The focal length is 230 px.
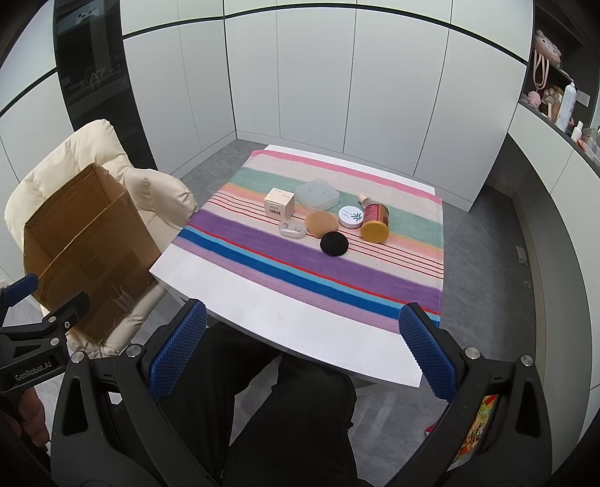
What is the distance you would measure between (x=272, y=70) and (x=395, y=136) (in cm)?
86.3

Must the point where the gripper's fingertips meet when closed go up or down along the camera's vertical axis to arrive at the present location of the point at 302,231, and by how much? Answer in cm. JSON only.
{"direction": "up", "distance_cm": 4.6}

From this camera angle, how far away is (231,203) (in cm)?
53.1

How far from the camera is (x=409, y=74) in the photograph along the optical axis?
855 mm

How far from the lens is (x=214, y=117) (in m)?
1.42

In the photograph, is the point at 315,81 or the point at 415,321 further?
the point at 315,81

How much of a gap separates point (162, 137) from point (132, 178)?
78.8 centimetres

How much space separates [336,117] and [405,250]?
1091 mm

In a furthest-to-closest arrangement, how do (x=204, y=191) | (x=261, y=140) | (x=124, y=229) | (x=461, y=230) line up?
(x=261, y=140) > (x=204, y=191) > (x=461, y=230) > (x=124, y=229)

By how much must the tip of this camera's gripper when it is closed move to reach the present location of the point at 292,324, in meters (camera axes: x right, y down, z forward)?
(-0.013, 0.104, 0.221)

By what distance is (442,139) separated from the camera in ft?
3.29

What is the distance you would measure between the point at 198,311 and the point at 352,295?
12.72 inches

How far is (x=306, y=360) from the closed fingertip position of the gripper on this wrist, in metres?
0.26

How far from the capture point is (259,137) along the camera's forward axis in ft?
5.34

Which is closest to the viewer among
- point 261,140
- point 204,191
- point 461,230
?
point 461,230

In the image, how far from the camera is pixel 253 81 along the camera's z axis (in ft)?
4.22

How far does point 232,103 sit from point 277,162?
124.4 cm

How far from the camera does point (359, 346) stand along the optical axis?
32.5 cm

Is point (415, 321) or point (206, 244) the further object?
point (206, 244)

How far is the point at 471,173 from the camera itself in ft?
3.38

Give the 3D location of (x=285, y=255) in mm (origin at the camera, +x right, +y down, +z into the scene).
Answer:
(-28, 36, 437)

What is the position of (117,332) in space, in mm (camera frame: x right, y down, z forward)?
(-404, 214, 358)

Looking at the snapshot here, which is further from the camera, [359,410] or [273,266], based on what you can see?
[359,410]

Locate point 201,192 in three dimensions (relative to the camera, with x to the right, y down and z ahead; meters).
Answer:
(-0.592, -0.264, 1.288)

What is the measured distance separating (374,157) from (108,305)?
1.44 metres

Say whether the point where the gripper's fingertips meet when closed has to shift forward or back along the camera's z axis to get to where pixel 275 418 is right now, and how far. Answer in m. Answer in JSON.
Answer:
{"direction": "forward", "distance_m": 0.115}

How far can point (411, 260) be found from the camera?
428 mm
